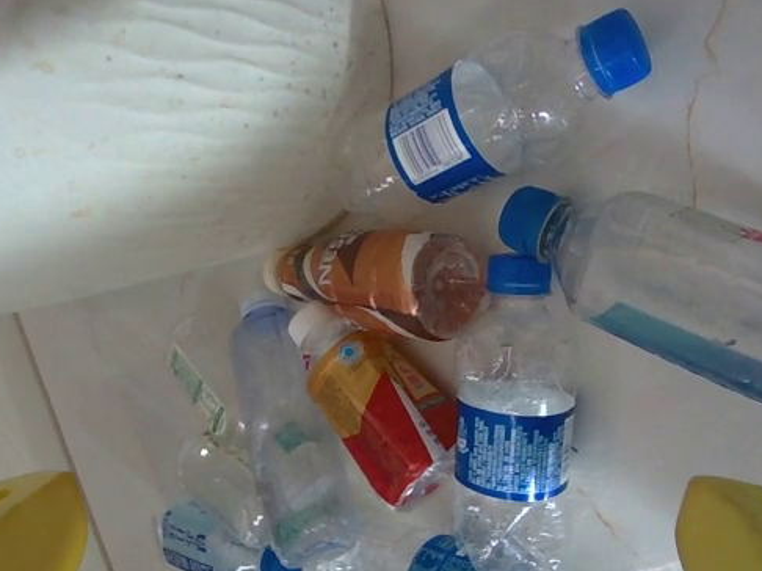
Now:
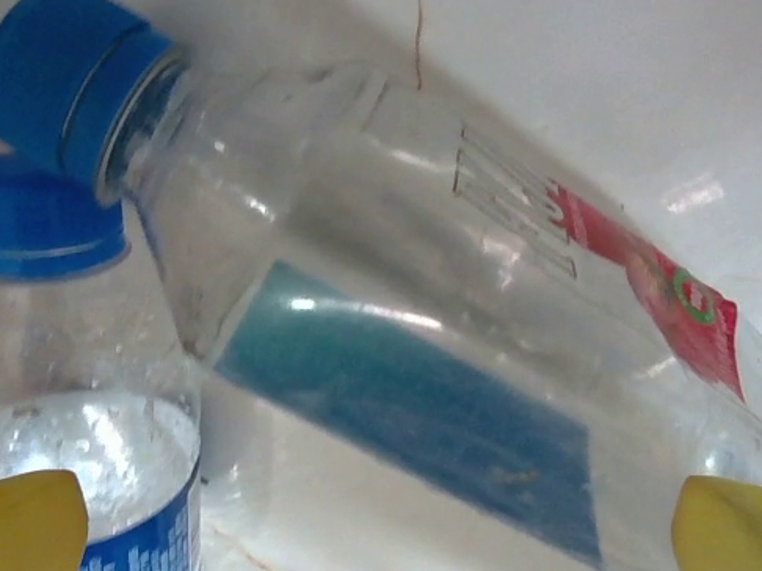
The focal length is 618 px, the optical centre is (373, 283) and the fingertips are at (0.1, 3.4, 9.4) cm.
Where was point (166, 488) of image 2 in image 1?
[556, 408]
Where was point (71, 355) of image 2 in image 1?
[526, 331]
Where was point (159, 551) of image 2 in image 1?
[548, 440]
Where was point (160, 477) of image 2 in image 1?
[554, 404]
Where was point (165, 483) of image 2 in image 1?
[556, 406]
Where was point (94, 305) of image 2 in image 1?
[538, 310]
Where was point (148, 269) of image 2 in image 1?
[558, 292]
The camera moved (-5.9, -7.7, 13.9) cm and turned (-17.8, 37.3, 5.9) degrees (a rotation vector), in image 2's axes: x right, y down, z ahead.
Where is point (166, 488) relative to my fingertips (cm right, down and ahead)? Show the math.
Match in image 1: (556, 408)
Lens distortion: small
Corrected for the turn = (556, 408) rotated by (17.8, -37.3, -5.9) degrees = (137, 210)
Disparity in y = 210 − 488 = -278 px
Pixels from centre = 210 − 283 = -73 px
Depth = (focal length × move down − pixels from centre × move ahead) / disparity = (618 × (-7.7) − (-73) × 13.9) / (-278) = (-4758.6 − (-1014.7)) / (-278) = -3743.9 / (-278) = 13.5 cm
Right of the camera = (x − centre x) × depth / focal length = (166 − 373) × 13.5 / 618 = -4.5 cm
Down from the camera = (y − centre y) × depth / focal length = (488 − 283) × 13.5 / 618 = 4.5 cm
Offset = (right, down, depth) − fingertips = (-4.5, 4.5, 13.5) − (0.1, 3.4, 9.4) = (-4.6, 1.1, 4.1) cm
Would closing now pinch that exact spot? no
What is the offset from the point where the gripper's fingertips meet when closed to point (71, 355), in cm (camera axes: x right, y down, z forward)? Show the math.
Match in image 1: (526, 331)
Lens distortion: small
Corrected for the turn = (526, 331) rotated by (17.8, -37.3, -5.9) degrees = (94, 131)
Disparity in y = 131 − 355 = -224 px
Pixels from centre = 131 − 283 = -152 px
Depth = (focal length × move down − pixels from centre × move ahead) / disparity = (618 × (-7.7) − (-152) × 13.9) / (-224) = (-4758.6 − (-2112.8)) / (-224) = -2645.8 / (-224) = 11.8 cm
Right of the camera = (x − centre x) × depth / focal length = (71 − 373) × 11.8 / 618 = -5.8 cm
Down from the camera = (y − centre y) × depth / focal length = (355 − 283) × 11.8 / 618 = 1.4 cm
Offset = (right, down, depth) − fingertips = (-5.8, 1.4, 11.8) − (0.1, 3.4, 9.4) = (-5.9, -2.0, 2.4) cm
Would closing now pinch that exact spot? no
